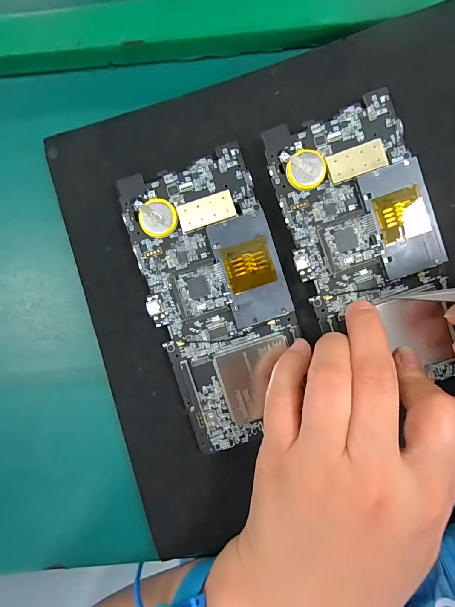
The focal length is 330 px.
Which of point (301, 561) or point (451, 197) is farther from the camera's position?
point (451, 197)

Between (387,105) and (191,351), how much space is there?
166mm

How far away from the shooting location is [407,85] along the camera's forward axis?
6.87 inches

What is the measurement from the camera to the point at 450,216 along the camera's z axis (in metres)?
0.181

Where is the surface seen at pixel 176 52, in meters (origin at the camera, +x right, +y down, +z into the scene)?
(-0.029, -0.143, 0.189)

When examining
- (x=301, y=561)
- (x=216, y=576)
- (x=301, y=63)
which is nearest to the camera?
(x=301, y=561)

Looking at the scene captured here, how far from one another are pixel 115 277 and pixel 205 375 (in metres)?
0.075

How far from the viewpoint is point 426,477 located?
13.2cm

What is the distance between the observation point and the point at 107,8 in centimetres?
16.9

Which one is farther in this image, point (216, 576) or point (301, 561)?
point (216, 576)

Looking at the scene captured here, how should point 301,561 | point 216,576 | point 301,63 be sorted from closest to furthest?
point 301,561, point 216,576, point 301,63

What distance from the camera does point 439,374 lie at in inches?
7.18

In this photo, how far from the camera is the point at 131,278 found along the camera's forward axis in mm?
188

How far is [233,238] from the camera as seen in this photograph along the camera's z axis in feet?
0.578

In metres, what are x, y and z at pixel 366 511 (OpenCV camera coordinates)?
(0.052, 0.078, 0.125)

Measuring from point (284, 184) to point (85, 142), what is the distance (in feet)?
0.371

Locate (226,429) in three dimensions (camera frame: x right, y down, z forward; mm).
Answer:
(-1, 70, 184)

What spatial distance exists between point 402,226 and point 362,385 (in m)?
0.090

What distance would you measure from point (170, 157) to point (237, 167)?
0.037 meters

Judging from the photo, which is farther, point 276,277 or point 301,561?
point 276,277

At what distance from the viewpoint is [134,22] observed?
17.3 cm

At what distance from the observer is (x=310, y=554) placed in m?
0.130

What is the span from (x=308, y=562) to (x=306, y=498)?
23 mm
